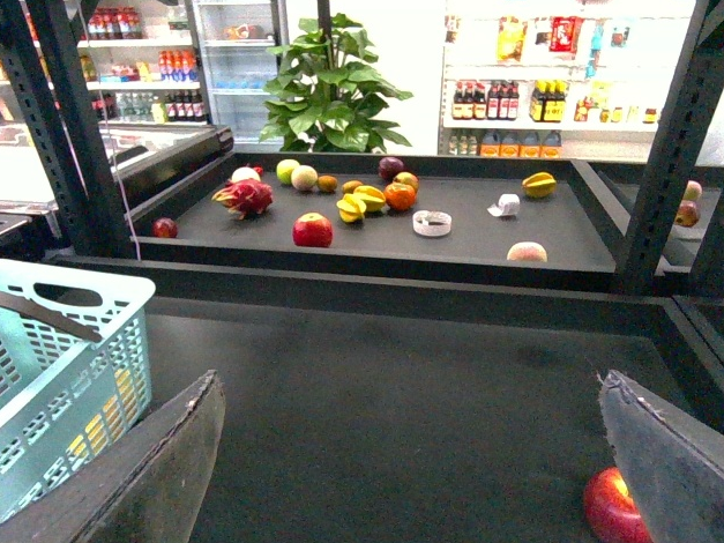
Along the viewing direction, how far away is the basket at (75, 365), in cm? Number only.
45
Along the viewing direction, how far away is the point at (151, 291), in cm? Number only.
56
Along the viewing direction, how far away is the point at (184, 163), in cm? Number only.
135
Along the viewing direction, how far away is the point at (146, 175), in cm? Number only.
120
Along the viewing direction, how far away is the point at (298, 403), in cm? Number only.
66
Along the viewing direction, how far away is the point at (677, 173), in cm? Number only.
68
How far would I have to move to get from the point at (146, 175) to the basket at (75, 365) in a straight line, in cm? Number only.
87
